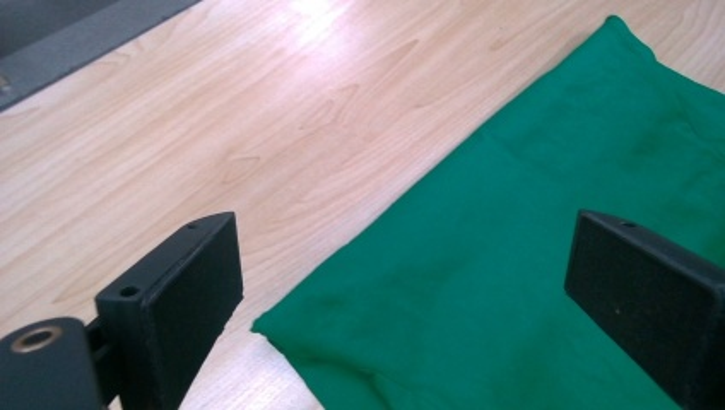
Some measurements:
(1) Estimate the camera's range to the green cloth seen at (515, 257). Tell me briefly.
Solution: It's about 23.0cm away.
(2) Does the spot at pixel (500, 287) sit beyond the 39cm mark from the camera? Answer yes or no.
Solution: no
(3) For this image, is the spot at pixel (146, 33) less than 19cm away from the camera? Answer yes or no.
Solution: no
